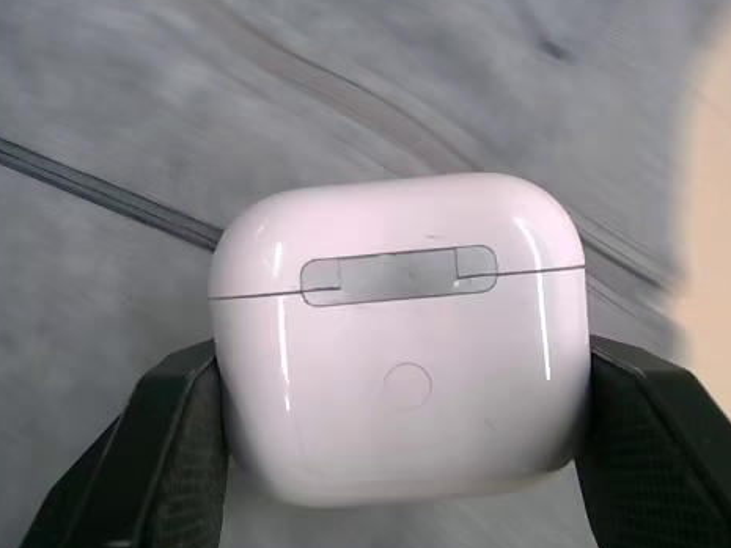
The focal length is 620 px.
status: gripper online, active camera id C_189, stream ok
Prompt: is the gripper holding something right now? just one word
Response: yes

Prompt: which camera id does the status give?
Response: it's C_189

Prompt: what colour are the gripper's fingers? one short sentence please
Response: the gripper's fingers are black.

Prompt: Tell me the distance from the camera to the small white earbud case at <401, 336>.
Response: 8.3 cm

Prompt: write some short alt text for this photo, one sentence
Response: a glossy white earbud case held between two gripper fingers above a grey surface.

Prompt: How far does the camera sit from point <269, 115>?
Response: 14.1 cm

